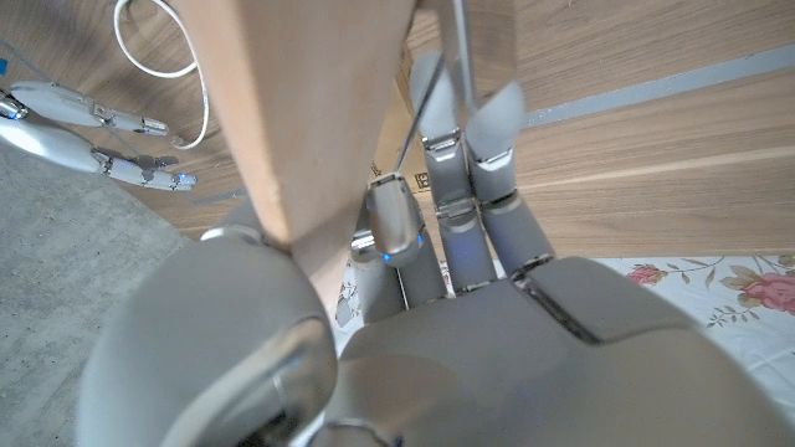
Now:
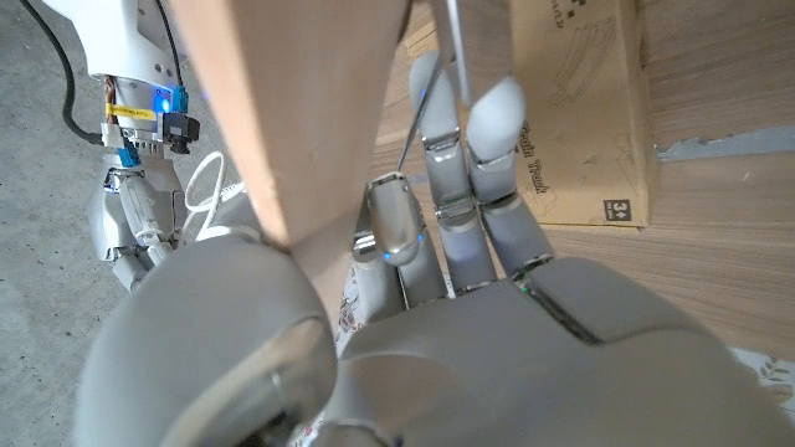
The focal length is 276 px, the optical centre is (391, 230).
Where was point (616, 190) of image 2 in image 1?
[419, 166]
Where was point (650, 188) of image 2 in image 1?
hidden
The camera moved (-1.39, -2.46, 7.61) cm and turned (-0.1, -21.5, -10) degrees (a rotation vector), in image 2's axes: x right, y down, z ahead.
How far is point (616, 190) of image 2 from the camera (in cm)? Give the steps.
Match in image 1: (419, 166)
Lens distortion: small
Corrected for the turn = (419, 166) rotated by (0.1, 21.5, 10) degrees = (546, 174)
Parallax in x = 546 - 616 = -70 px
Pixels from centre = 546 - 391 = 155 px
Depth = (focal length · move right - pixels from centre · move ahead) / parallax = (276 · (-1.39) - 155 · 7.61) / (-70) = (-383.64 - 1179.55) / (-70) = -1563.19 / (-70) = 22.3 cm
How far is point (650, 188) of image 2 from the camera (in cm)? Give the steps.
Match in image 1: hidden, so can't triangulate
Estimated depth ≈ 21.5 cm
